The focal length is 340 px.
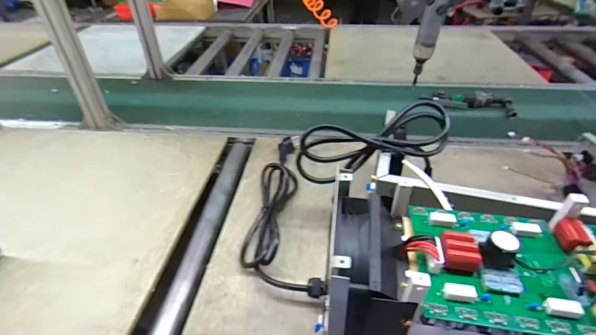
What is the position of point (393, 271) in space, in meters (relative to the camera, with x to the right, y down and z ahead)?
(0.085, 0.093, 0.303)

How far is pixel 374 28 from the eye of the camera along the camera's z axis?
4.917ft

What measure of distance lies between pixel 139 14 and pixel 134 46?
1.520ft

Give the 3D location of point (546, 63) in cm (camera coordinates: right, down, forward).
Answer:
(112.3, -47.3, 153.8)

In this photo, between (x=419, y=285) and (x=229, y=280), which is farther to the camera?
(x=229, y=280)

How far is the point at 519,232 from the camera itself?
332 mm

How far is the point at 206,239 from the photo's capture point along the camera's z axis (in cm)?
61.3

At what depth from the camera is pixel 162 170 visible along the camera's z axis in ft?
2.429

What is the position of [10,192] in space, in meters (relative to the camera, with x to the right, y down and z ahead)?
(-0.588, 0.051, 0.696)

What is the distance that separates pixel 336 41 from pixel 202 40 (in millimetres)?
693

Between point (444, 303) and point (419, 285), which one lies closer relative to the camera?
point (419, 285)

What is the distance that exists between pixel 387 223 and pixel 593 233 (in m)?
0.200

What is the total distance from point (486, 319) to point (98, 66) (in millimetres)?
1455

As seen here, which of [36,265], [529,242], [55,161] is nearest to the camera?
[529,242]

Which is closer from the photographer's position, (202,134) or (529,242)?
(529,242)

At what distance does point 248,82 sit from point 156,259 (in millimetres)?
766

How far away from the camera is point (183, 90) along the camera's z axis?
1129 millimetres

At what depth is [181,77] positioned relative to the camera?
3.921 ft

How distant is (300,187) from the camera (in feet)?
2.219

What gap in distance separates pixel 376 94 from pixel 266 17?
168.9cm

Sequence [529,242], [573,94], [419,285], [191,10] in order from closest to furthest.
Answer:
[419,285], [529,242], [573,94], [191,10]

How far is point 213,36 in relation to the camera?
1693 millimetres

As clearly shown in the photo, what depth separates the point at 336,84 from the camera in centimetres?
109.7
